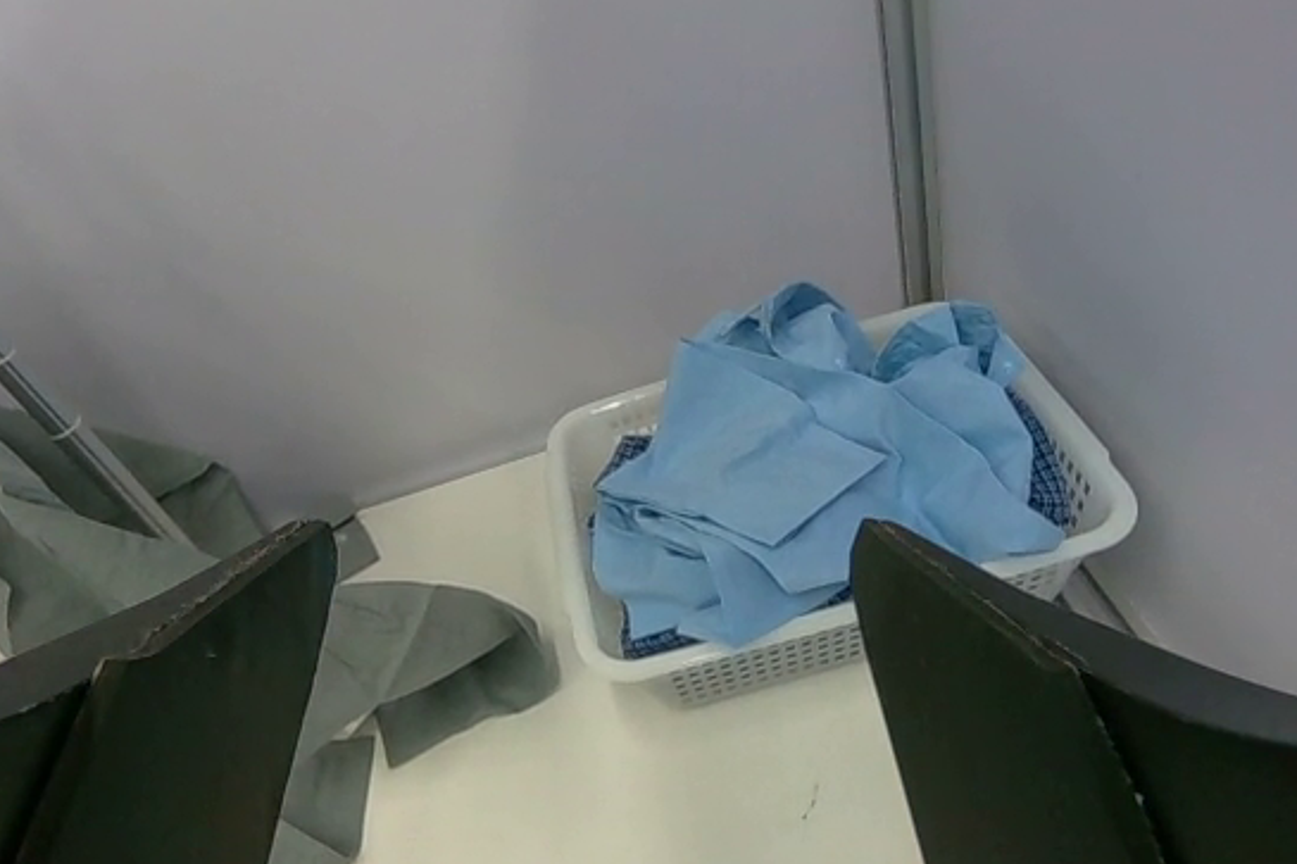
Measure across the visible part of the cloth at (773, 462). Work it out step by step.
True span: about 27.1 cm
Edges: (597, 517), (1002, 392)
Apparent span = sqrt((1002 - 597)^2 + (517 - 392)^2) = 424 px
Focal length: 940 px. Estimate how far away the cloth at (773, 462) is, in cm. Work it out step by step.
Depth = focal length * true span / apparent span = 940 * 27.1 / 424 = 60.1 cm
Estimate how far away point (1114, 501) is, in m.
0.545
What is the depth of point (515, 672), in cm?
67.0
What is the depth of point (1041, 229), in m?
0.618
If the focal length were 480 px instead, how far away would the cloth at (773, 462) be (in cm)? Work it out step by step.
Depth = focal length * true span / apparent span = 480 * 27.1 / 424 = 30.7 cm
